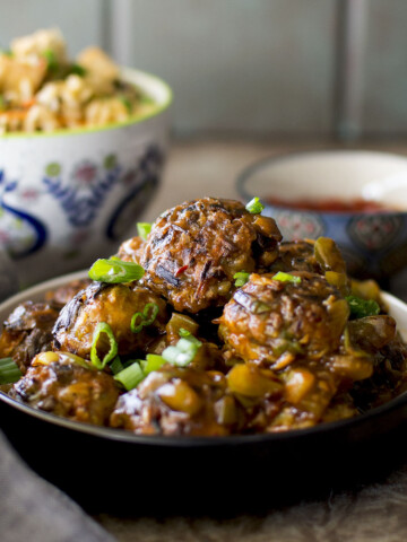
To grasp the chopped green onion @ (115, 271), what opening width is needed in cm? Just the number.
Answer:
0.8
Range to the chopped green onion @ (115, 271) in cm? Just the number.
Answer:
37.0
Is the fried manchurian ball @ (206, 251) small enough across to fit a 8 centimetres opening? (Y/N)
Answer:
Y
How long is the chopped green onion @ (115, 271) in actual size in cm? Just the number.
Answer:
1.7
